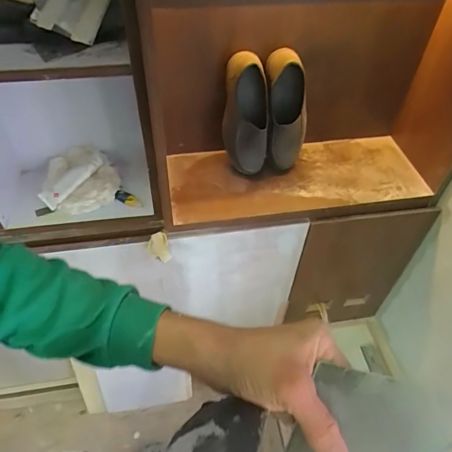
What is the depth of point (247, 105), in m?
0.885
